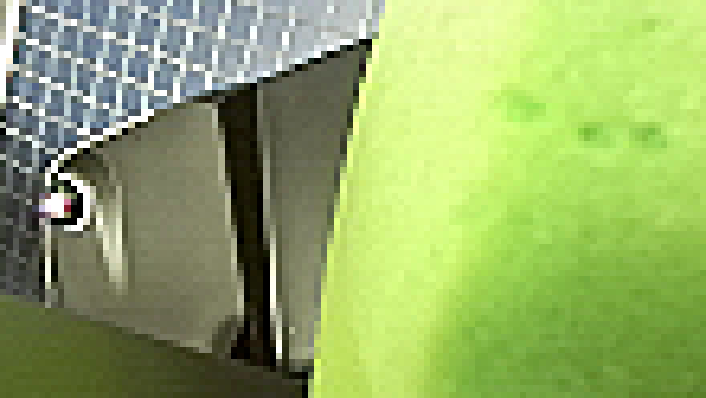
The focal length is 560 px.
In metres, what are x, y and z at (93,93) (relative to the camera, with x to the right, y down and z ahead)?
(-0.407, -0.165, 0.904)

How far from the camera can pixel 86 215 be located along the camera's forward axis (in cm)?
51.6

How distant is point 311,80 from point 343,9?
0.262 meters

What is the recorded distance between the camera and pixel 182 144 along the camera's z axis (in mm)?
486

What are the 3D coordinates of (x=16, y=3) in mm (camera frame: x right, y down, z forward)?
(-556, -323, 961)

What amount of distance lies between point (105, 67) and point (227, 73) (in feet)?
0.762

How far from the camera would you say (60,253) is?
53.9cm

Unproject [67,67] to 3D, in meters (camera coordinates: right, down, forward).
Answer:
(-0.456, -0.210, 0.924)

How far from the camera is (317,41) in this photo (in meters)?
0.725

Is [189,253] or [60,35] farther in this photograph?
[60,35]

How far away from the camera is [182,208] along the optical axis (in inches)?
18.90

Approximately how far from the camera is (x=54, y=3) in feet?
3.043

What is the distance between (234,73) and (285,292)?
42.7 cm

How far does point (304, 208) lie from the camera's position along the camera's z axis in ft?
1.512

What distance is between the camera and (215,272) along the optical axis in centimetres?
45.8

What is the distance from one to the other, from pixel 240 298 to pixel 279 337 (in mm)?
44

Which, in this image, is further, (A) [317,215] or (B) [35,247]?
(B) [35,247]

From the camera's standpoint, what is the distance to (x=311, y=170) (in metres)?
0.465

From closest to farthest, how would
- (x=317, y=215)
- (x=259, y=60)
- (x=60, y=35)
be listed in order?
1. (x=317, y=215)
2. (x=259, y=60)
3. (x=60, y=35)

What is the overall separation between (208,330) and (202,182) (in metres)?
0.121

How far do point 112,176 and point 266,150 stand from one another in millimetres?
147

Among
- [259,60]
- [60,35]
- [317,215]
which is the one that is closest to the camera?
[317,215]

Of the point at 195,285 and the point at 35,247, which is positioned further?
the point at 35,247
